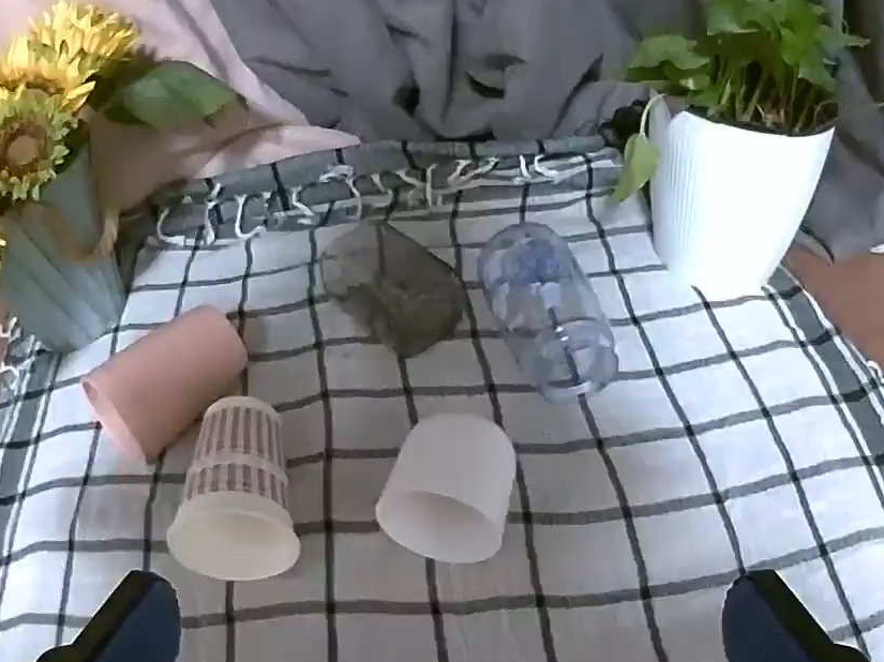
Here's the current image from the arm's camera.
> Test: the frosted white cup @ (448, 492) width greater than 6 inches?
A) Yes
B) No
B
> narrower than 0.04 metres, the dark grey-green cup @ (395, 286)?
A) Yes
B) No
B
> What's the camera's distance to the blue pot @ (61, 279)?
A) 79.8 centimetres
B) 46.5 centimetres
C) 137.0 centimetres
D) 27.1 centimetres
B
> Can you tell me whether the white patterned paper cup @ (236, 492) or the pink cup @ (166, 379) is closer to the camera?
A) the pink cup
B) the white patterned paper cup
B
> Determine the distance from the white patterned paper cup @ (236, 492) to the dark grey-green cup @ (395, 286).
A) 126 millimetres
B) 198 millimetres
B
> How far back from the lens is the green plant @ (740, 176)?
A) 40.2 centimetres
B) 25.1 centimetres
A
